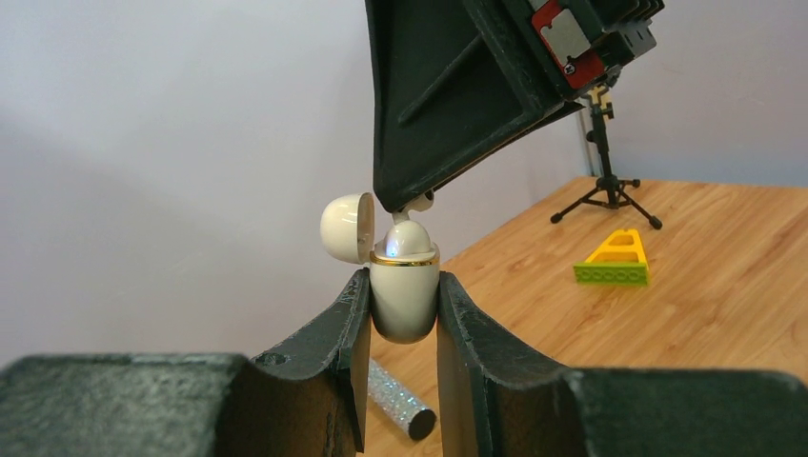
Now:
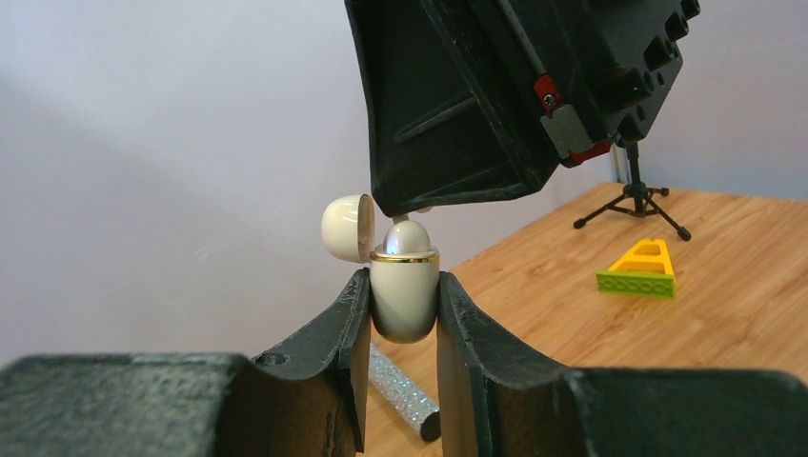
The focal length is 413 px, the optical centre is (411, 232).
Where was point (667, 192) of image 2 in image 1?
[638, 184]
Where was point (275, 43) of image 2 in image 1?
[246, 53]
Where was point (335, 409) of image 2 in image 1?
on the gripper
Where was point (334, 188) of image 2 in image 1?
[313, 195]
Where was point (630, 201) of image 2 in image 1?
[603, 194]
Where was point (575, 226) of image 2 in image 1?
[553, 220]
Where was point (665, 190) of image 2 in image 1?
[636, 182]
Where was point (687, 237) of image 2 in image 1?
[658, 226]
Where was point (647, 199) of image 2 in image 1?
[619, 191]
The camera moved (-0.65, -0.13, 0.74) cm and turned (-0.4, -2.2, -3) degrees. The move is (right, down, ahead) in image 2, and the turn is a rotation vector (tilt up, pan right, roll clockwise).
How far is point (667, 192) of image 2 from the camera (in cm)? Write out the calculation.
Match in image 1: (638, 184)
Lens distortion: small
Without the rotation = (638, 184) rotated by (0.4, 2.2, 3) degrees = (662, 193)
Disparity in x = 662 − 667 = -5 px, too small to triangulate
Estimated depth ≈ 79.7 cm
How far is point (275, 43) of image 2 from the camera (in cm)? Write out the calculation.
Match in image 1: (246, 53)
Lens distortion: small
Without the rotation = (246, 53) rotated by (0.4, 2.2, 3) degrees = (273, 44)
Disparity in x = 273 − 275 = -2 px, too small to triangulate
Estimated depth ≈ 59.9 cm
